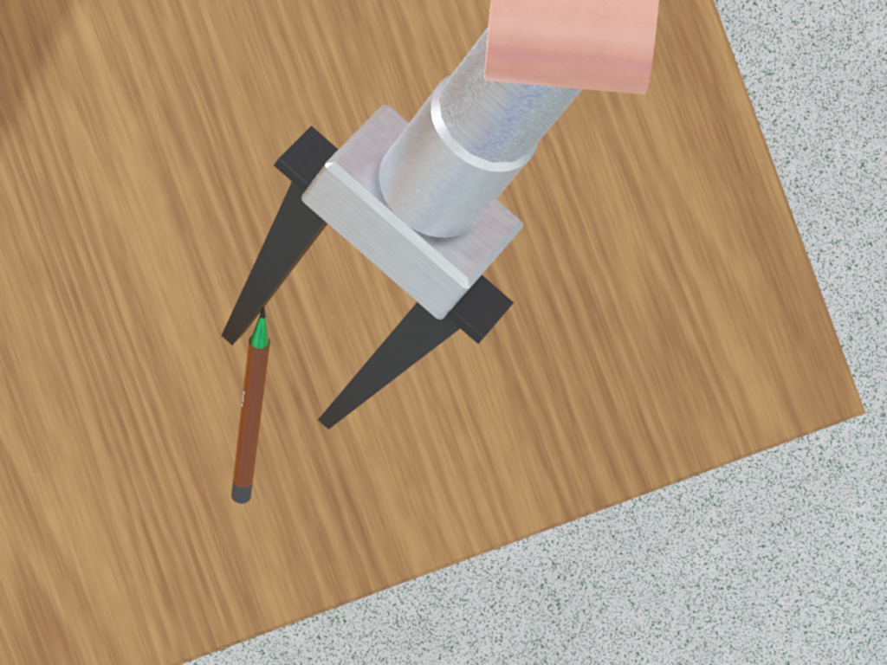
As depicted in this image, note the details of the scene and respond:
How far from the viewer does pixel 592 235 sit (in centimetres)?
135.0

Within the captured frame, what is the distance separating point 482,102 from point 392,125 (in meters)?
0.091

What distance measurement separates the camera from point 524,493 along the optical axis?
4.421 feet

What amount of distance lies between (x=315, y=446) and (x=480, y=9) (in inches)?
8.87

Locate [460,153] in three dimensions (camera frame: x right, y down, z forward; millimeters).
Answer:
(6, -66, 1026)

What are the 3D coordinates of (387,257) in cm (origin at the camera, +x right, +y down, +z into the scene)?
(-2.2, -2.9, 108.4)

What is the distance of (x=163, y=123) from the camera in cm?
135.0

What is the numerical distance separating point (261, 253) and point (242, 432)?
0.121 m

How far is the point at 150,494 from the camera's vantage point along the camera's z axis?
1.347 meters

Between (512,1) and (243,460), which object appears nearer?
(512,1)

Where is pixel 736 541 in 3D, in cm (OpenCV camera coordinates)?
(22.8, 16.3, 218.3)

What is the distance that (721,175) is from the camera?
53.16 inches

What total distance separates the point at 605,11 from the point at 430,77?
1.312 ft

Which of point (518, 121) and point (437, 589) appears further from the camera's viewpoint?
point (437, 589)

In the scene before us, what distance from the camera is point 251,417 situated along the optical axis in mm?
1233

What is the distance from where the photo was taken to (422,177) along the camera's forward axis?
1.045 m

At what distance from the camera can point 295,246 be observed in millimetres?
1133

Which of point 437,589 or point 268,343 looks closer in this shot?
point 268,343

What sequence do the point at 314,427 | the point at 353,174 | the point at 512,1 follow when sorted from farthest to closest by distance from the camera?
the point at 314,427 → the point at 353,174 → the point at 512,1

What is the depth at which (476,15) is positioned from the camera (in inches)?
53.20

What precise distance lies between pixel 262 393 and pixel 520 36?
0.313 m

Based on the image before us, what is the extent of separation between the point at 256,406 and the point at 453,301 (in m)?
0.177

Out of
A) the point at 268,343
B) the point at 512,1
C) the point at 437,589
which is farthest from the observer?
the point at 437,589
